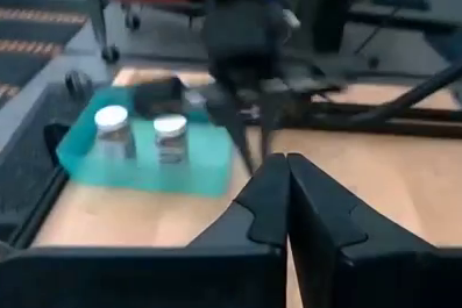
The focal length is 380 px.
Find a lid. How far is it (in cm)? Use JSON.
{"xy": [112, 116], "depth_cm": 54.7}
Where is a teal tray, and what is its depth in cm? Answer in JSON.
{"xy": [197, 177], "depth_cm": 55.8}
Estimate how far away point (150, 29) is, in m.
2.908
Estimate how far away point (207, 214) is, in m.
0.549
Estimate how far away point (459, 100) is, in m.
0.783
